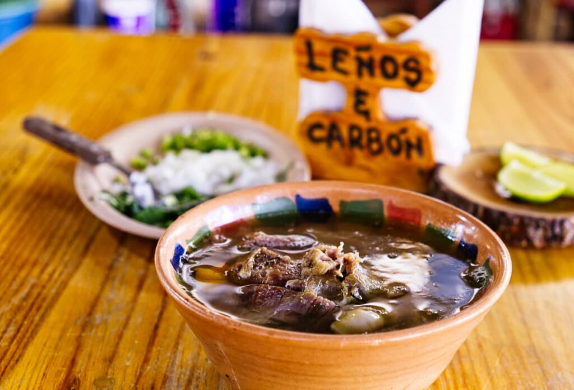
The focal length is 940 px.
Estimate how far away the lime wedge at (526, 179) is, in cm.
66.7
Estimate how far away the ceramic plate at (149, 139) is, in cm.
76.9
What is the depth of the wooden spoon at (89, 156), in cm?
71.8
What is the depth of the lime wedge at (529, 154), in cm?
71.0
